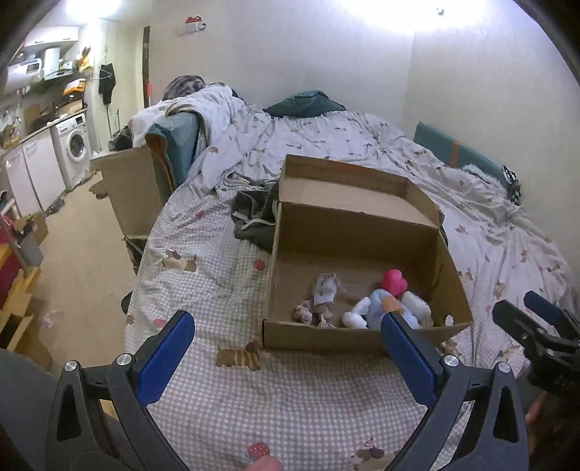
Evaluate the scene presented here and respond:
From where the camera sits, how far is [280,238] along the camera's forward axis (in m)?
0.368

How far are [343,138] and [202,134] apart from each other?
0.779 metres

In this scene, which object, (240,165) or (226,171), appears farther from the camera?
(240,165)

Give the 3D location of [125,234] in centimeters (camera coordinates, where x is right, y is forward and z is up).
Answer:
(-78.7, 88.0, 5.7)

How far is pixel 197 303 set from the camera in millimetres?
309

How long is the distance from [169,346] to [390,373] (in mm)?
288

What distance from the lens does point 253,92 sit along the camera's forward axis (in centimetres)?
132.4

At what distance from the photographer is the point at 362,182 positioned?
1.536ft

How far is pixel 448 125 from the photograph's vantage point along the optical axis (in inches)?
42.62

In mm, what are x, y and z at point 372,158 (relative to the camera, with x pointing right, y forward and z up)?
(407, 962, 425)

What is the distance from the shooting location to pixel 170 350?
0.263 feet

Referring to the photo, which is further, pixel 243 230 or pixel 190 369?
pixel 243 230

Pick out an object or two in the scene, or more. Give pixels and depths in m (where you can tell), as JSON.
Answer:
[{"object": "dark teal pillow", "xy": [304, 103], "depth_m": 1.254}, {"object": "washing machine", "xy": [74, 144]}, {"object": "small grey-pink plush", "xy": [304, 313], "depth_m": 0.297}, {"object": "pink heart plush", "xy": [393, 283], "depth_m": 0.321}, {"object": "open cardboard box", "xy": [347, 236], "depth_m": 0.355}, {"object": "cardboard panel", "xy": [127, 188], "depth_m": 0.703}]

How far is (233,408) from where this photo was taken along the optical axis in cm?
19.6

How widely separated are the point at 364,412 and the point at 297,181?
0.409 metres

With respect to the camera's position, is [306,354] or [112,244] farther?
[112,244]

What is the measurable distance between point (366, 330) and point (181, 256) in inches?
13.10

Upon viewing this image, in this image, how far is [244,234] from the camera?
431 millimetres
